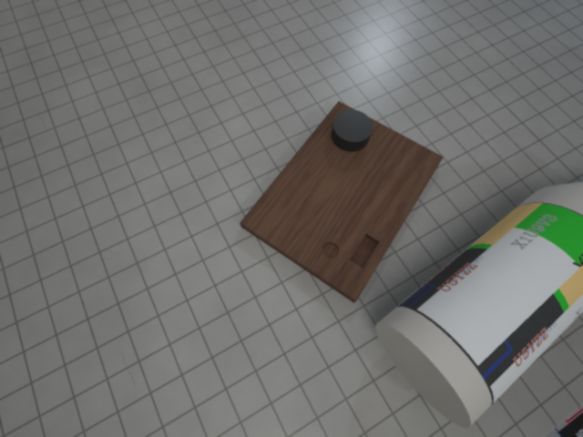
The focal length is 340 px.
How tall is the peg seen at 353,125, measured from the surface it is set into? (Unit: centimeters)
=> 1.3
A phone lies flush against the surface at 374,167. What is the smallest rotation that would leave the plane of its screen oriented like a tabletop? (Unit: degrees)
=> 0
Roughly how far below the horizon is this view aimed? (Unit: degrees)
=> 67
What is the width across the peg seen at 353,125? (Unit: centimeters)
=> 3.1
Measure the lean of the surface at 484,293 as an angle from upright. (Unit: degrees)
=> 67
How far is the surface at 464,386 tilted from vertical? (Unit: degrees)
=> 72
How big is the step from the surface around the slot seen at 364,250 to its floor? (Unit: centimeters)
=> 0.5
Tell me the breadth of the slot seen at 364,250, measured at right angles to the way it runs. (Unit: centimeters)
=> 1.1
